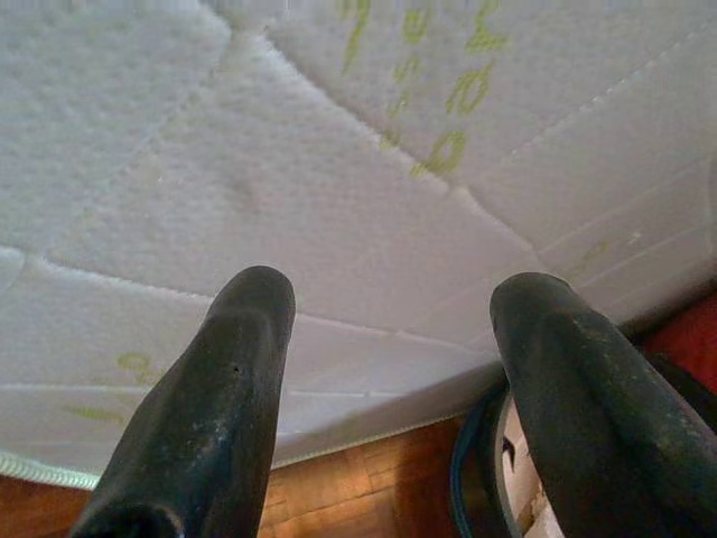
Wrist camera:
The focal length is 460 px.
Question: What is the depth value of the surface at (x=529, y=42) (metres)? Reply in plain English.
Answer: Looking through the camera, the surface at (x=529, y=42) is about 0.145 metres away.

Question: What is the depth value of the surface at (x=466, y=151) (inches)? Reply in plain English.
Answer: The surface at (x=466, y=151) is at a depth of 7.1 inches.

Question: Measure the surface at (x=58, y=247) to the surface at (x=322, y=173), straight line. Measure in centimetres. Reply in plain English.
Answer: The real-world distance between the surface at (x=58, y=247) and the surface at (x=322, y=173) is approximately 9.8 centimetres.

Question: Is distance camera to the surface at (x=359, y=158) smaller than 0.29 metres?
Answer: Yes

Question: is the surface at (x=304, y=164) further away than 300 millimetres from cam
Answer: No

